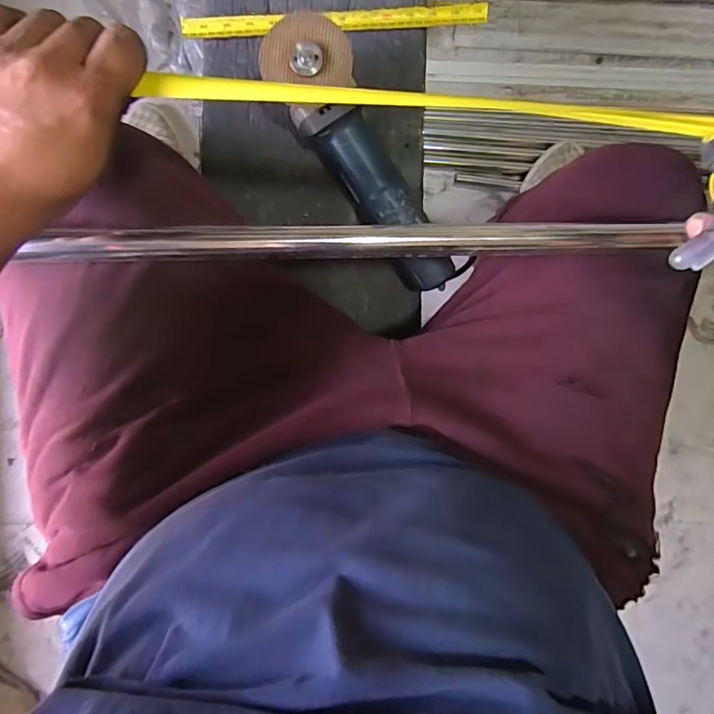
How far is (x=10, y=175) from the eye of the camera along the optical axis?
247mm

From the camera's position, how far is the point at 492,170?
91.2 centimetres

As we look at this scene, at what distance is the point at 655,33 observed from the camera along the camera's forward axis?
883 mm

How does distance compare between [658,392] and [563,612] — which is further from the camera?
[658,392]

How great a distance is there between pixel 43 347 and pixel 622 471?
453 millimetres

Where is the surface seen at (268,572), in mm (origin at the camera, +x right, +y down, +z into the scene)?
(-49, 114, 291)

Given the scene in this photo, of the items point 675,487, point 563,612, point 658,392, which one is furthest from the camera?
point 675,487

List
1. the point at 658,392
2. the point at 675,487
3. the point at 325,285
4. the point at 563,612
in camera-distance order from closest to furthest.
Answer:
the point at 563,612, the point at 658,392, the point at 325,285, the point at 675,487

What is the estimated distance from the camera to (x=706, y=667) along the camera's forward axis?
44.77 inches

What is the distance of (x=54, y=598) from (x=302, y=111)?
17.85 inches

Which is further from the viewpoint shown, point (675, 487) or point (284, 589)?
point (675, 487)

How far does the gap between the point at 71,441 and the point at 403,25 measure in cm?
51.6

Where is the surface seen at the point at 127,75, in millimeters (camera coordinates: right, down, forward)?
(-130, -161, 266)

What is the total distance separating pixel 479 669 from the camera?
0.880 feet

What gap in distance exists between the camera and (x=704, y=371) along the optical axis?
1.032 m

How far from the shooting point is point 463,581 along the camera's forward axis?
0.968ft

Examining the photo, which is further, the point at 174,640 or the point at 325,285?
the point at 325,285

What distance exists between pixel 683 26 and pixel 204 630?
1.193 m

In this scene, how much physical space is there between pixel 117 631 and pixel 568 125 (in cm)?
94.0

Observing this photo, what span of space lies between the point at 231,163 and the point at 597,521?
1.616ft

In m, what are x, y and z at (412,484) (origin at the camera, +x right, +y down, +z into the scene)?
(0.036, 0.081, 0.345)

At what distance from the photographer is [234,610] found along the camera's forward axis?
27.7 centimetres

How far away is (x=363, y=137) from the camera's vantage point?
0.488 m
